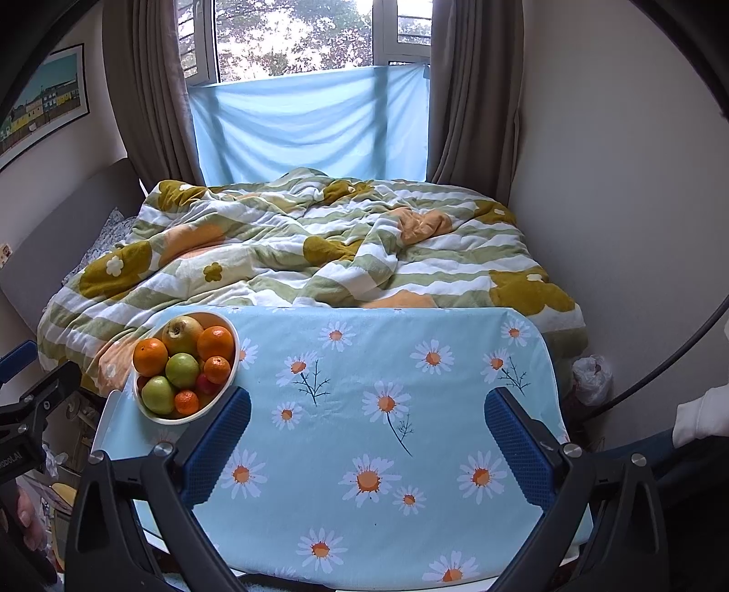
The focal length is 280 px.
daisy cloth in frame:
Yes
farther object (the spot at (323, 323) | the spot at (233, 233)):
spot at (233, 233)
